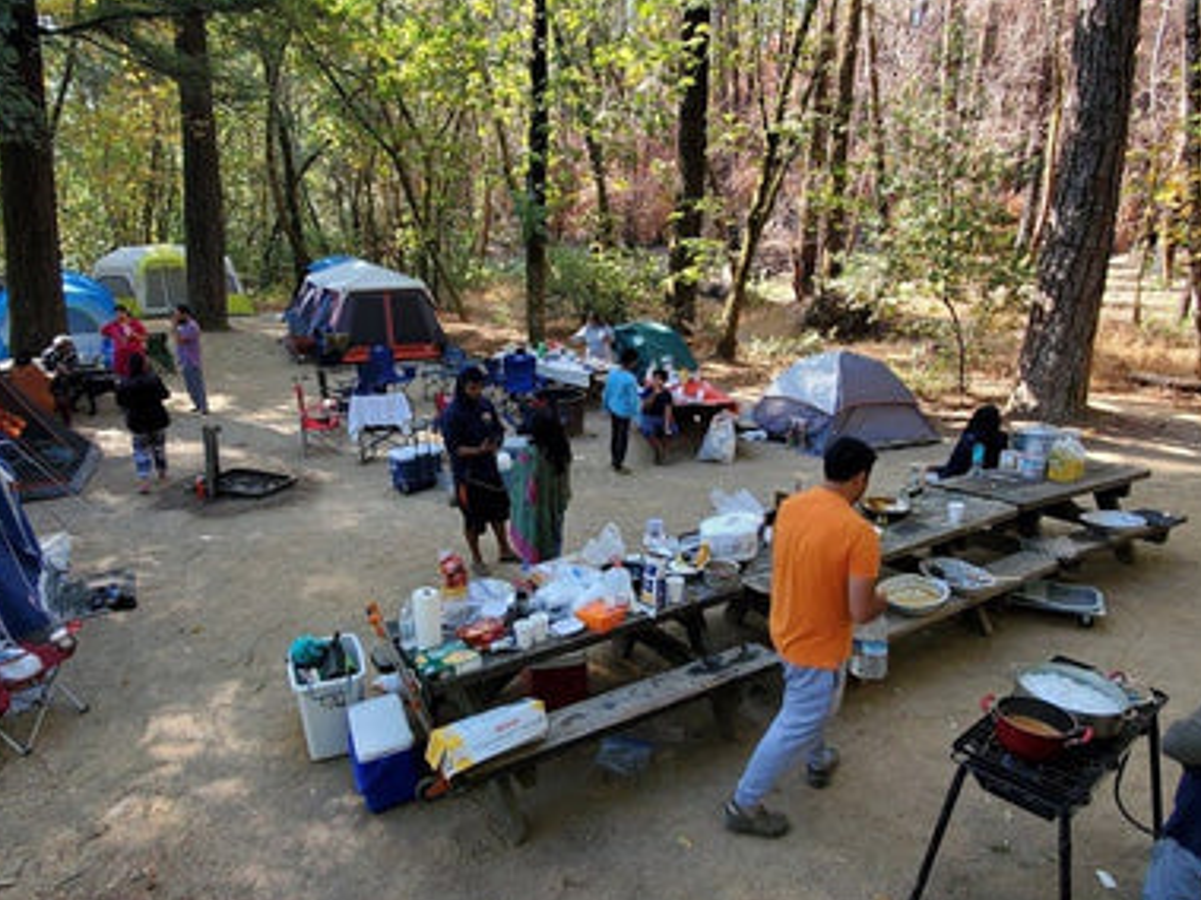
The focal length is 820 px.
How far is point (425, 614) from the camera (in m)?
4.191
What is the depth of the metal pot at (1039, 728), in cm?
294.1
